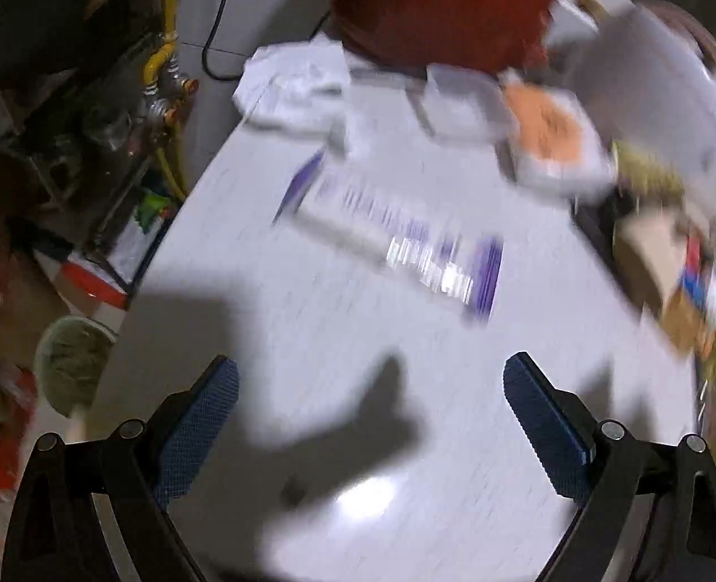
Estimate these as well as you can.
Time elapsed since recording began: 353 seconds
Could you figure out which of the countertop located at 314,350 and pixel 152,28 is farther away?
Comparing how far the countertop located at 314,350 and pixel 152,28 are from the camera, the farther is pixel 152,28.
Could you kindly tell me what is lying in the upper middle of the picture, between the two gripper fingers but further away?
It is a white and purple packet with shiny patches.
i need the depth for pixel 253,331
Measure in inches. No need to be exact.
The depth of pixel 253,331 is 6 inches.
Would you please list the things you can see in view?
Packet, crumpled white tissue or cloth, clear plastic container, reddish-brown rounded object, yellow pipe, white tabletop, gripper fingers.
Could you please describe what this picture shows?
A gripper with two dark fingers is held over a cluttered white surface, with yellow piping and other items visible off to the left.
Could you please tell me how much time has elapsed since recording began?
353 seconds have elapsed since recording began.
